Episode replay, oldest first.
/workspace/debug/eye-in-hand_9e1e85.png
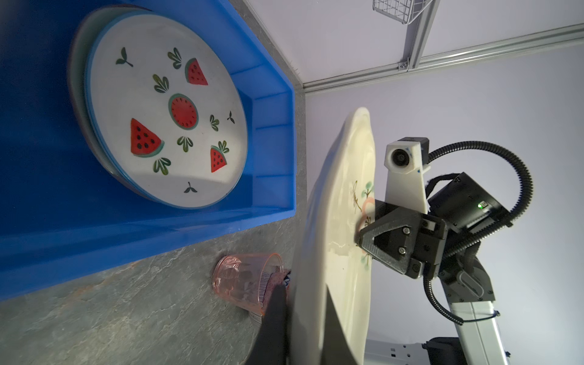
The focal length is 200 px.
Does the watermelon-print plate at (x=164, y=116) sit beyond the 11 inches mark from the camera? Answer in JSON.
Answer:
{"estimate": false}
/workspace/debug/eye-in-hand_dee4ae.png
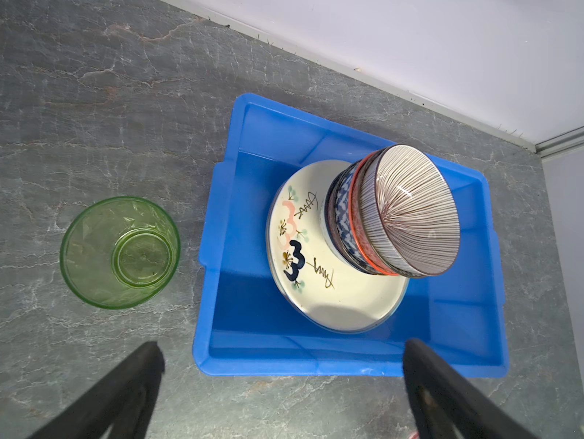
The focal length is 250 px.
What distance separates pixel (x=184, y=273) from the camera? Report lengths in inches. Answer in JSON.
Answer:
{"estimate_in": 11.2}
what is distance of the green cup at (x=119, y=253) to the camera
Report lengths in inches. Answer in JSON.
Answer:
{"estimate_in": 10.3}
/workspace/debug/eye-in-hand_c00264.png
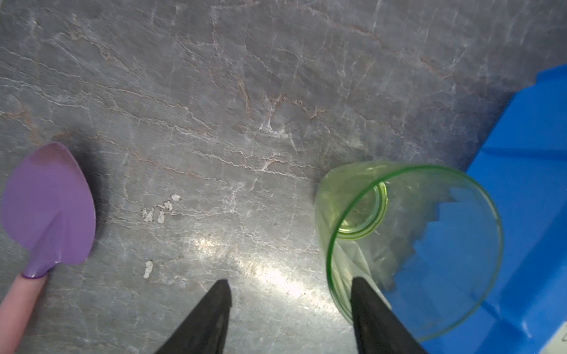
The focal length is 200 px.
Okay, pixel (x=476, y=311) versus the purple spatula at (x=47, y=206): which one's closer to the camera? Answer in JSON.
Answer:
{"estimate": "pixel (x=476, y=311)"}
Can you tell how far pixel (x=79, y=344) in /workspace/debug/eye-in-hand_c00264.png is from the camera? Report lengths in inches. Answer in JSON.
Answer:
{"estimate_in": 7.8}
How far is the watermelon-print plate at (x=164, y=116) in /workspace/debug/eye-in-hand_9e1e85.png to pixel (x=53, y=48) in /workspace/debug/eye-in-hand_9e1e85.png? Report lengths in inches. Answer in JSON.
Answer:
{"estimate_in": 3.3}
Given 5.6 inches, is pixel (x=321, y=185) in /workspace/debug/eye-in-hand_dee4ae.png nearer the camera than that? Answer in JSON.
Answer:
{"estimate": false}
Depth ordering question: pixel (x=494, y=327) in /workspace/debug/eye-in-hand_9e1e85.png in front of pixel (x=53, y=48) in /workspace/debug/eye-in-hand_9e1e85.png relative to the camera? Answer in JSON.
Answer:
{"estimate": false}
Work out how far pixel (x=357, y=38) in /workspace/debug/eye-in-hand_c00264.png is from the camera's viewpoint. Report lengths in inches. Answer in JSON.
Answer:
{"estimate_in": 6.4}
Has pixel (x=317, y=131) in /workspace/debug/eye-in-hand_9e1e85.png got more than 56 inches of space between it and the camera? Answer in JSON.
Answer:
{"estimate": false}
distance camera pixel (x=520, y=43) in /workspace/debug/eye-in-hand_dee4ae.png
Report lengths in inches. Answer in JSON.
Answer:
{"estimate_in": 16.8}
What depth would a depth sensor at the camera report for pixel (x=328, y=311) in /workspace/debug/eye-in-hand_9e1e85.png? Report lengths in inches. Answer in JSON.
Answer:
{"estimate_in": 2.6}
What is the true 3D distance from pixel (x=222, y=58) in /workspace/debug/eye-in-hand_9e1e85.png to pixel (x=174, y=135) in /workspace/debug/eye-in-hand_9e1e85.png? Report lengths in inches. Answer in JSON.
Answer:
{"estimate_in": 5.7}
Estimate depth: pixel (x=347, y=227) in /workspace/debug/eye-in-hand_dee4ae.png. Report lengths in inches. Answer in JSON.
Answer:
{"estimate_in": 9.1}
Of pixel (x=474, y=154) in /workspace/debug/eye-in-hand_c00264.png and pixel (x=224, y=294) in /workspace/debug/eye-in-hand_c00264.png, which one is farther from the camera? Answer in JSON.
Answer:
{"estimate": "pixel (x=474, y=154) in /workspace/debug/eye-in-hand_c00264.png"}
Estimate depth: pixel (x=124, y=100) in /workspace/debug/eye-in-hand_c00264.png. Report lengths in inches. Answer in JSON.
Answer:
{"estimate_in": 6.4}
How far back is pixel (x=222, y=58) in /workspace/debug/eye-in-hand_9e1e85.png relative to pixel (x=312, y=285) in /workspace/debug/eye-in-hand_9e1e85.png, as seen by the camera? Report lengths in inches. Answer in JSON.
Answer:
{"estimate_in": 9.4}
